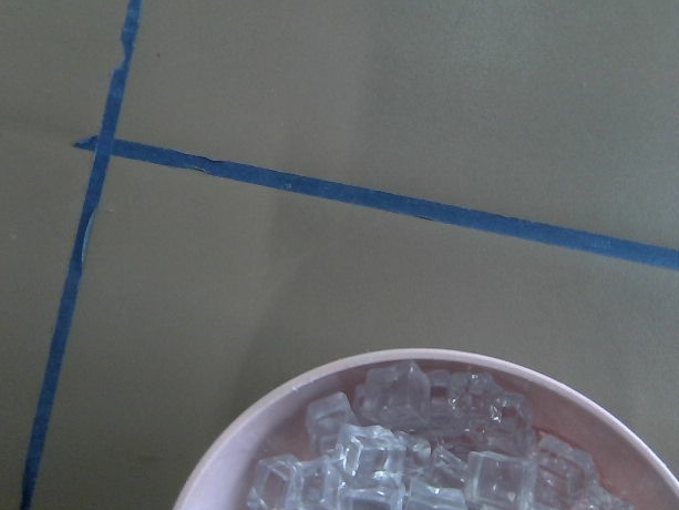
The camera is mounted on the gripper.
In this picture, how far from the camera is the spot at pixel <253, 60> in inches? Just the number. 11.6
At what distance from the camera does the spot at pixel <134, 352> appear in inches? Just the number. 11.8
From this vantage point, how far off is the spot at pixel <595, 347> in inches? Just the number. 10.4
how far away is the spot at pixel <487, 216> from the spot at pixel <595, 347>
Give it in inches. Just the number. 3.4
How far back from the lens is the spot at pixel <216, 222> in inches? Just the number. 11.6
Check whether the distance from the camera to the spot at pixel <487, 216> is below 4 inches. No.
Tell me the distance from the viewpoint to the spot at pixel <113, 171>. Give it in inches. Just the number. 12.0
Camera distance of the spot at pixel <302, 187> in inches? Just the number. 11.3
